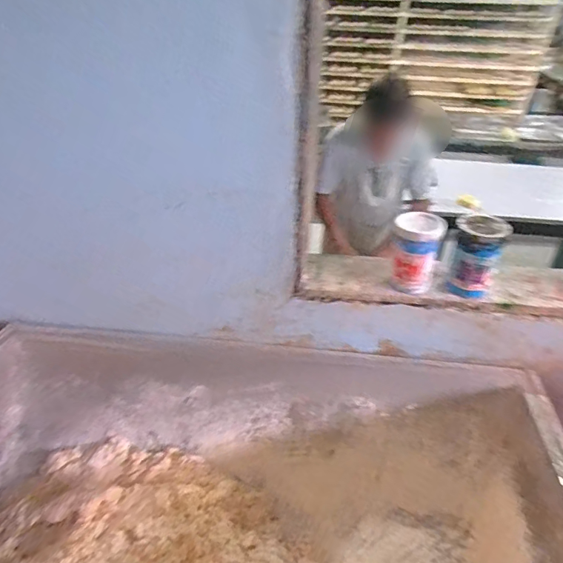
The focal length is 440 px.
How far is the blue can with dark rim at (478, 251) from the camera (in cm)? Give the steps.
Opposite edges: (486, 214), (472, 298)
Actual size ≈ 16.6 cm
Apparent size = √((486 − 472)² + (298 − 214)²) = 85 px
Depth = focal length × actual size ÷ apparent size = 440 × 16.6 ÷ 85 = 85.9 cm
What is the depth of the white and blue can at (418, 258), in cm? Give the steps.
Opposite edges: (422, 211), (416, 294)
Actual size ≈ 16.6 cm
Apparent size = √((422 − 416)² + (294 − 211)²) = 83 px
Depth = focal length × actual size ÷ apparent size = 440 × 16.6 ÷ 83 = 88.0 cm
